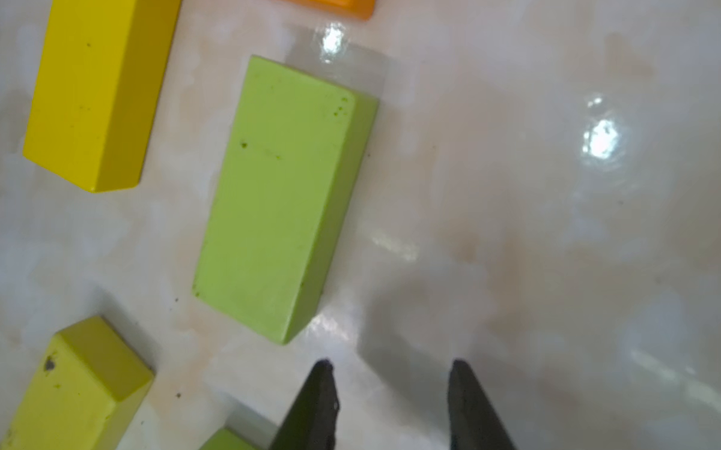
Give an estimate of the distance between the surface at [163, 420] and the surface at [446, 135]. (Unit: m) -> 0.12m.
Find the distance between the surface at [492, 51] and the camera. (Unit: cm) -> 9cm.
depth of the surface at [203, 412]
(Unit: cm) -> 14cm.
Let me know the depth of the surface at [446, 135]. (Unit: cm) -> 10cm.
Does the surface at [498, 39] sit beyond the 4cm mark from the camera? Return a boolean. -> True
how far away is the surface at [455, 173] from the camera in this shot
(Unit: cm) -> 10cm.
